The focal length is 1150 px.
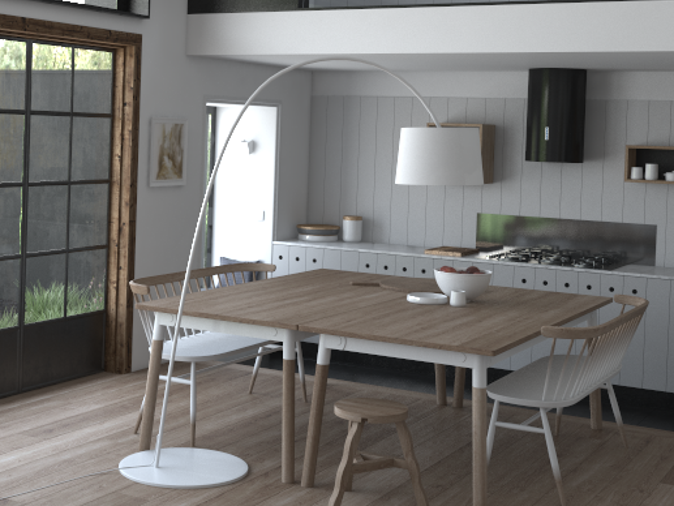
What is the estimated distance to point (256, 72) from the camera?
882 centimetres

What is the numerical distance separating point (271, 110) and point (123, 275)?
2.26 m

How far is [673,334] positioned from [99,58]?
4.22 metres

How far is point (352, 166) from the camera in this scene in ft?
31.3

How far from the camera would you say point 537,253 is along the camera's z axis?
890 centimetres

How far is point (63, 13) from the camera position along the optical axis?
6.75m

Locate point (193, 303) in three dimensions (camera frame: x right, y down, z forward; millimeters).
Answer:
(-730, 254, 5871)

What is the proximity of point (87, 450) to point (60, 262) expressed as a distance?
5.56ft

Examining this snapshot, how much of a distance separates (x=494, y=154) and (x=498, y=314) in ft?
10.7

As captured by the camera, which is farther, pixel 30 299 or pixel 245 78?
pixel 245 78

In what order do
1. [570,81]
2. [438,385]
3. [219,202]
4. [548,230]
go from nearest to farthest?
1. [438,385]
2. [570,81]
3. [548,230]
4. [219,202]

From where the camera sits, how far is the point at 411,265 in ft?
28.7

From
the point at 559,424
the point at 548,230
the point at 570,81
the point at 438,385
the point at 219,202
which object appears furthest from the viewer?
the point at 219,202

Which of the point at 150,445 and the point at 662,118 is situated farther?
the point at 662,118

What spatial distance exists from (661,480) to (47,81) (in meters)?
4.10

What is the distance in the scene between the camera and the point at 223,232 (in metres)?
9.49

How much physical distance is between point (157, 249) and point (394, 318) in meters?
2.68

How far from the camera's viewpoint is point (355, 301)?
616 centimetres

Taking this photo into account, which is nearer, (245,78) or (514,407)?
(514,407)

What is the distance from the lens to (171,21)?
7.75 metres

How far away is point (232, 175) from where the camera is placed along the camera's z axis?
30.9ft

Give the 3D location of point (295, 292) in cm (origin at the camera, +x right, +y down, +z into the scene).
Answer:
(-23, 22, 641)

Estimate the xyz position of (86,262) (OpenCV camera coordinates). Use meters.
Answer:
(-1.62, 0.07, 7.40)
